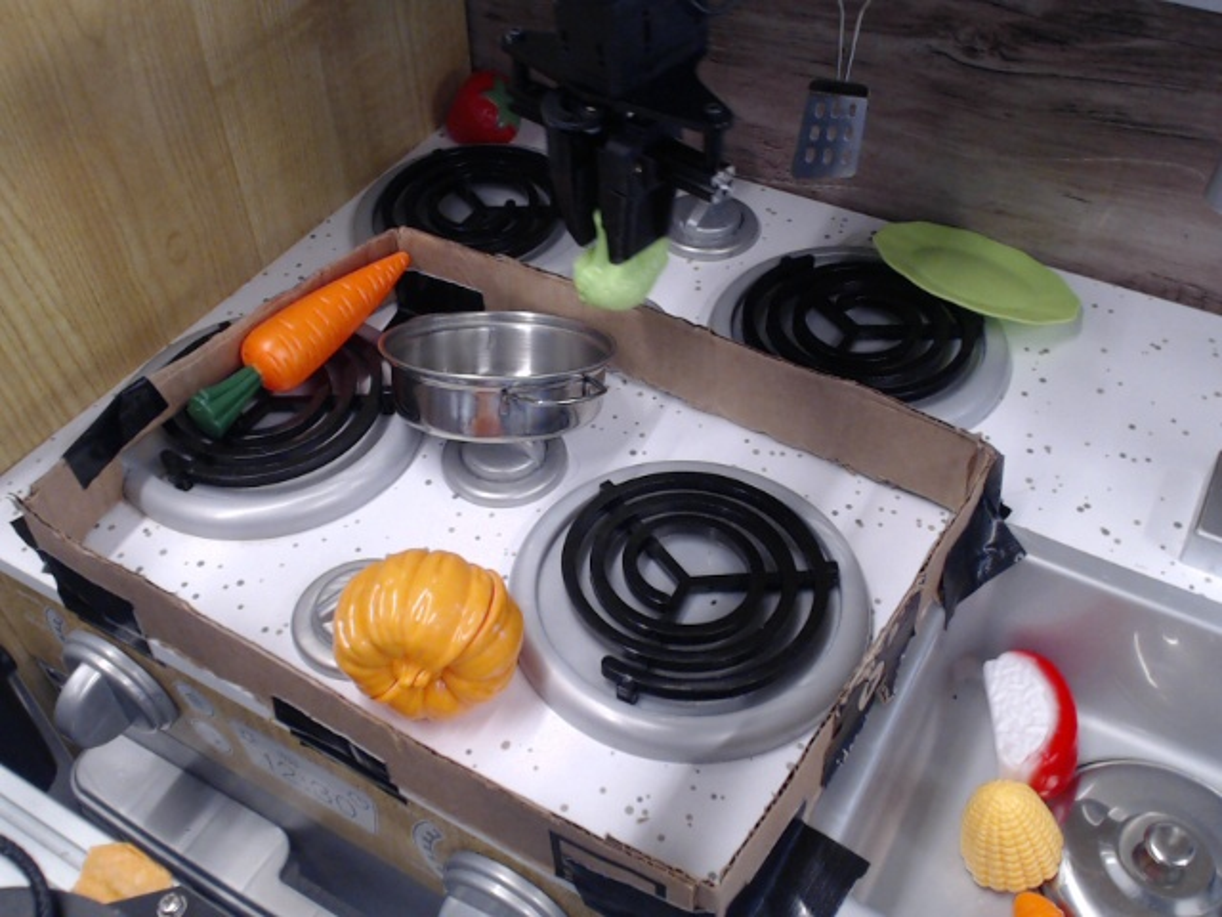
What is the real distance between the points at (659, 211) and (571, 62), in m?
0.066
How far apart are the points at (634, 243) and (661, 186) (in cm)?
2.4
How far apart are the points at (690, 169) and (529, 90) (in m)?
0.080
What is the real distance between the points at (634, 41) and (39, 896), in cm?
29.2
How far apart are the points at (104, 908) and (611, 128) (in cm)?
28.0
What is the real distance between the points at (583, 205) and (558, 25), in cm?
6.8
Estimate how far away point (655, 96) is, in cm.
37.8
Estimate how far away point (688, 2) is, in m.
0.382
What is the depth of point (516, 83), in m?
0.426
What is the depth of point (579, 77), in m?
0.385
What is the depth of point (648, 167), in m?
0.394
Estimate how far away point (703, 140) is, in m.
0.372
